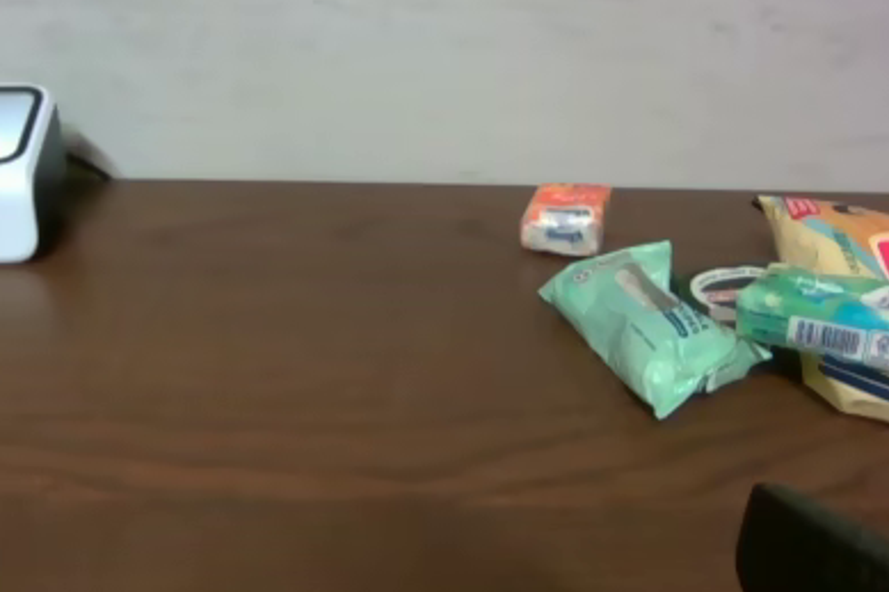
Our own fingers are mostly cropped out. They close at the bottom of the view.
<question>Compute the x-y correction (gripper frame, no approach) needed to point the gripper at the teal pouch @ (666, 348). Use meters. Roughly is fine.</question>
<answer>In the gripper's frame, pointing the fingers straight at the teal pouch @ (666, 348) calls for a shift of 0.16 meters to the right and 0.10 meters down.</answer>
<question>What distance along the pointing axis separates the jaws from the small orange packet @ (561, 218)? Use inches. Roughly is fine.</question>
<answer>16 inches.</answer>
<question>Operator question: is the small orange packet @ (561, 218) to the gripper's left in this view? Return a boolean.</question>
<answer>false</answer>
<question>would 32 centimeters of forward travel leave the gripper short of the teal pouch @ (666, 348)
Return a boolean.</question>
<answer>false</answer>
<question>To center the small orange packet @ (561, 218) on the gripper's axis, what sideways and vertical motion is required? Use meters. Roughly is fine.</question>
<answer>It's 0.14 meters to the right and 0.09 meters down in the gripper's frame.</answer>
